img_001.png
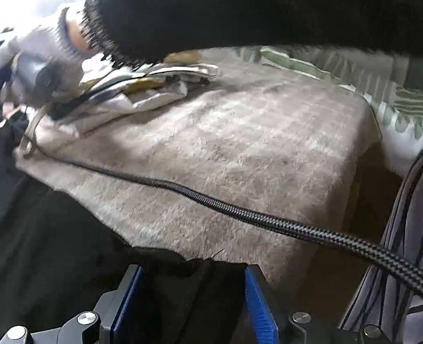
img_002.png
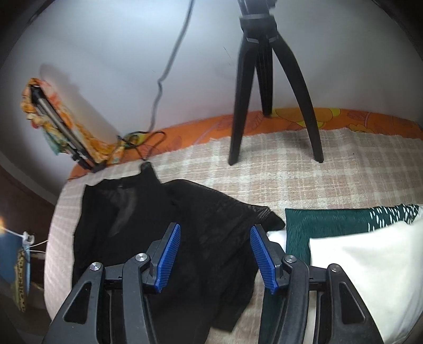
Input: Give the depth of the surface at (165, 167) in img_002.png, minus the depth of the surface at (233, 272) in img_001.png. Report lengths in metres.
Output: 0.146
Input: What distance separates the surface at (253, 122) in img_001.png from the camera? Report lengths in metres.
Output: 0.267
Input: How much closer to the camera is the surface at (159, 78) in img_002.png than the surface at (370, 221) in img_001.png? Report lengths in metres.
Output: 0.273
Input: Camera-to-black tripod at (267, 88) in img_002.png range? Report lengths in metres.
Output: 0.181
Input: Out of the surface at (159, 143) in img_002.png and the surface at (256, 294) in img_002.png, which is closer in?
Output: surface at (256, 294) in img_002.png
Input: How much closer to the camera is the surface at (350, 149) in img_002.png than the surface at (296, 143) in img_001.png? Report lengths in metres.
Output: 0.075
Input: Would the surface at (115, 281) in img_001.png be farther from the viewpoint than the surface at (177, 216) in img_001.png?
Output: Nope
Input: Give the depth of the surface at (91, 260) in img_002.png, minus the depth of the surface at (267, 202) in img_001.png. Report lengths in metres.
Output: 0.035
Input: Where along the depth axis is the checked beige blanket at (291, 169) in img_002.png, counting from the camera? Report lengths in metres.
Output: 0.180
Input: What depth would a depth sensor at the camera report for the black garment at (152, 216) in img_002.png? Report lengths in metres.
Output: 0.192
